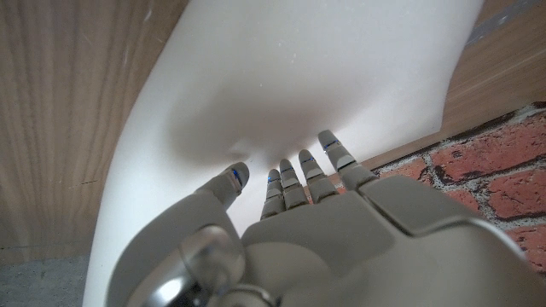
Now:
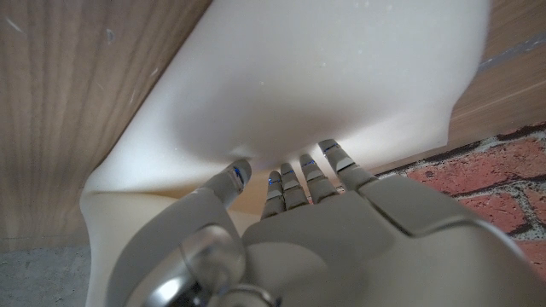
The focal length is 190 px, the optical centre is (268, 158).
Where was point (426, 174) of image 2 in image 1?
[453, 154]
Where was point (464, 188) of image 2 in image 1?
[500, 165]
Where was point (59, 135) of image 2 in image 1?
[52, 114]
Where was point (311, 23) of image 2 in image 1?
out of view
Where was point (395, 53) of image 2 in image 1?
out of view
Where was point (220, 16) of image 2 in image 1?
out of view
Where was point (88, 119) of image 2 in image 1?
[81, 91]
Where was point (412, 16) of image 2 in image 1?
out of view
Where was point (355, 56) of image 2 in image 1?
out of view
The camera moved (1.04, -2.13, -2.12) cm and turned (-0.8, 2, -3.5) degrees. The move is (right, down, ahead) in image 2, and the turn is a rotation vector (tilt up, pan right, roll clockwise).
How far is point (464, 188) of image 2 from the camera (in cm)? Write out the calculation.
Same point in image 1: (500, 165)
Lens distortion: small
With the camera's turn undone = (500, 165) rotated by (0.8, -2, 3.5) degrees = (483, 175)
Shift in x = 483 - 464 = 19 px
Pixels from centre = 483 - 268 = 215 px
Depth = (focal length * move right - pixels from centre * move ahead) / shift = (190 * 1.04 - 215 * (-2.12)) / 19 = (197.6 - (-455.8)) / 19 = 653.4 / 19 = 34.4 cm
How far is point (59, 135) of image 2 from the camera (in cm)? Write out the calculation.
Same point in image 1: (52, 114)
Lens distortion: small
With the camera's turn undone = (52, 114) rotated by (0.8, -2, 3.5) degrees = (39, 95)
Shift in y = 95 - 135 = -40 px
Pixels from centre = 95 - 158 = -63 px
Depth = (focal length * move down - pixels from centre * move ahead) / shift = (190 * (-2.13) - (-63) * (-2.12)) / (-40) = (-404.7 - 133.56) / (-40) = -538.26 / (-40) = 13.5 cm
